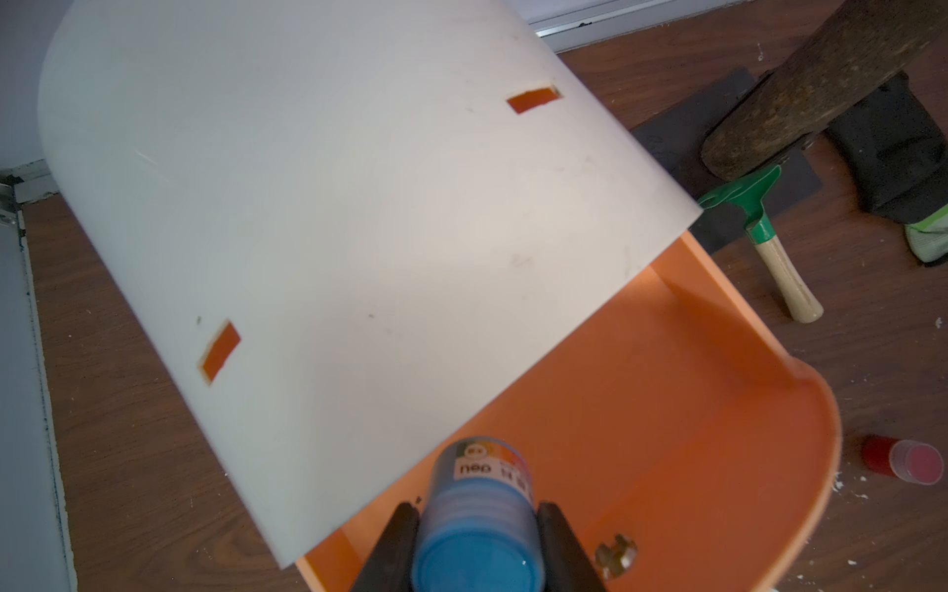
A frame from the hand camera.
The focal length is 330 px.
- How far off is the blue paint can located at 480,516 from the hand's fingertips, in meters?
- 0.020 m.
